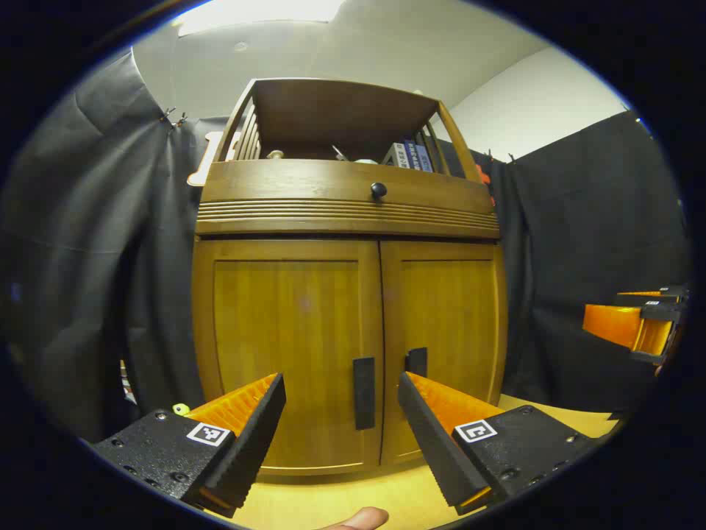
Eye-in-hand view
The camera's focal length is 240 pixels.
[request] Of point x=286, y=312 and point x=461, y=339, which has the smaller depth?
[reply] It's point x=286, y=312.
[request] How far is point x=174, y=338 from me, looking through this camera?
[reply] Its depth is about 557 mm.
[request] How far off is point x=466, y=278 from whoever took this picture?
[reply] Approximately 367 mm.
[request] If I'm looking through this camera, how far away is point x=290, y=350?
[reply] The camera is 279 mm from point x=290, y=350.
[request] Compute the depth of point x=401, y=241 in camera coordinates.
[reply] 353 mm, roughly.
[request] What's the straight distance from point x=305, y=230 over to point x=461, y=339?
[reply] Just about 313 mm.
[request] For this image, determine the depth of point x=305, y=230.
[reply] Depth: 312 mm.
